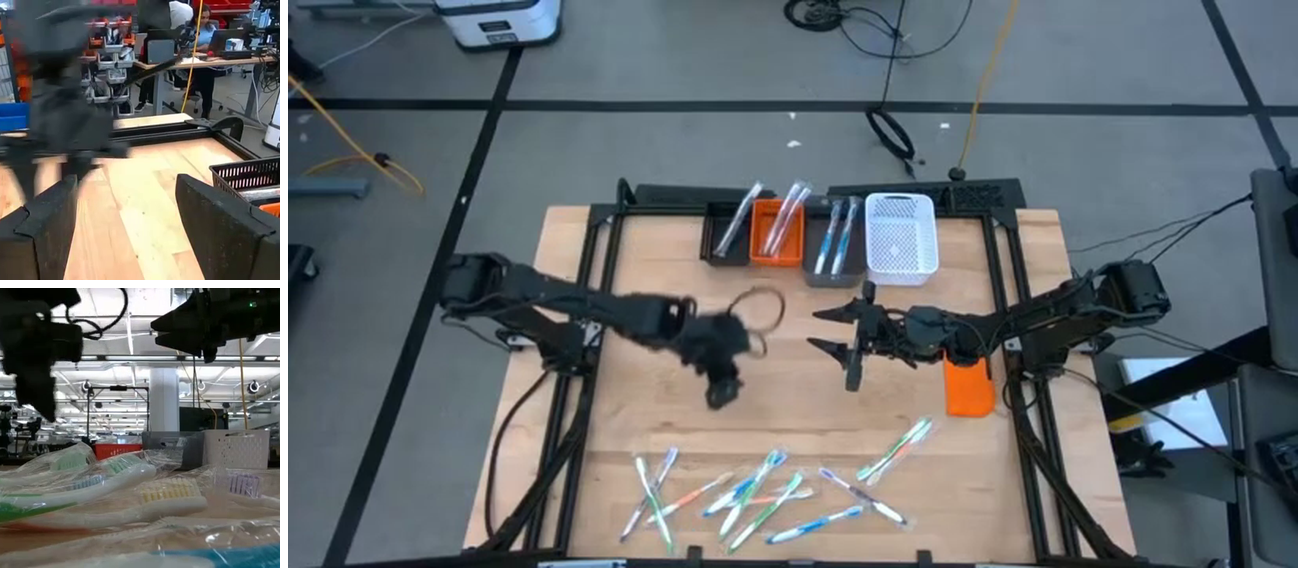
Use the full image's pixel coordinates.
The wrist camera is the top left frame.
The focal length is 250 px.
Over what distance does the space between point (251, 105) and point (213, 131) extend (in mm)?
2624

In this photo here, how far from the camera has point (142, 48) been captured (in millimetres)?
2156

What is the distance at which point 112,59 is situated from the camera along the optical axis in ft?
6.822

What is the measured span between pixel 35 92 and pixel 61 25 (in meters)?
0.075

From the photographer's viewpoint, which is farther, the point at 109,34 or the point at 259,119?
the point at 259,119

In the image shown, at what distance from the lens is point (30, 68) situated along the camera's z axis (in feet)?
0.687

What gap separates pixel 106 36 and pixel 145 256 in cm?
196.8

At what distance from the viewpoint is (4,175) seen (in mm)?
475

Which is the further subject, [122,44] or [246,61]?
[246,61]

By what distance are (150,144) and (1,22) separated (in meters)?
2.245

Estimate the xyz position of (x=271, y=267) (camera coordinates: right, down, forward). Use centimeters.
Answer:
(2.8, 2.8, 5.9)

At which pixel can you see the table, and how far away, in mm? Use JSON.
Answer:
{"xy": [123, 183], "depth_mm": 479}

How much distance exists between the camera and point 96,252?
333mm

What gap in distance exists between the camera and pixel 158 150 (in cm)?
60.6

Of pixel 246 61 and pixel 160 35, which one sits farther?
pixel 246 61

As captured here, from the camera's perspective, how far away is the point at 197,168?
0.542 metres

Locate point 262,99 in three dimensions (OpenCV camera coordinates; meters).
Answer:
(1.306, -0.442, 2.942)

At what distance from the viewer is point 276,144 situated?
2486mm
